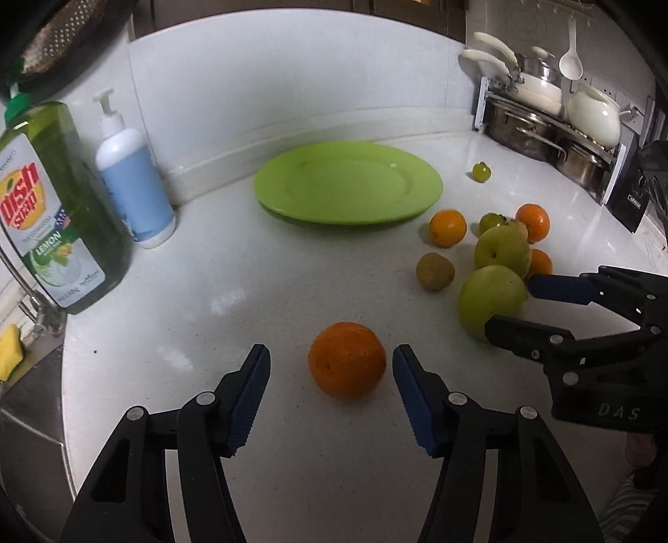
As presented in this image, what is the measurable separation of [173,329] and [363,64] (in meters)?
0.445

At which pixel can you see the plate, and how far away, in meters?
(292, 211), 0.221 meters

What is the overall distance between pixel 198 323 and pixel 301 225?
13.0cm

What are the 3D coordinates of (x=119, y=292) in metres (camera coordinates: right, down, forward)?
(-0.213, 0.008, 0.193)

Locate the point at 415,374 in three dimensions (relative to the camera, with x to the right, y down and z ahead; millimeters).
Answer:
(31, 34, 88)

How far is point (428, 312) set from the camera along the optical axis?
169mm

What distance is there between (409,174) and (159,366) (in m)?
0.324

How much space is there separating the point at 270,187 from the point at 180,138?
149 millimetres

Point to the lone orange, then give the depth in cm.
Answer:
(347, 364), 11.2 cm

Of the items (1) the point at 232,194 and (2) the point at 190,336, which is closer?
(2) the point at 190,336

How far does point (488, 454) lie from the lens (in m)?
0.101

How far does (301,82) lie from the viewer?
0.922 ft

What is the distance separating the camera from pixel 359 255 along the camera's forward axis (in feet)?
0.684

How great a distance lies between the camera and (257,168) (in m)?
0.326

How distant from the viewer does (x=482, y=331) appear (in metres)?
0.136

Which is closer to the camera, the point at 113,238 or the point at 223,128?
the point at 113,238

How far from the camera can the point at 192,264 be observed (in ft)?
0.696

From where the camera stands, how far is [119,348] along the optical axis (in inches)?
5.99

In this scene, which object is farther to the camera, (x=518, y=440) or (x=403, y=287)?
(x=403, y=287)
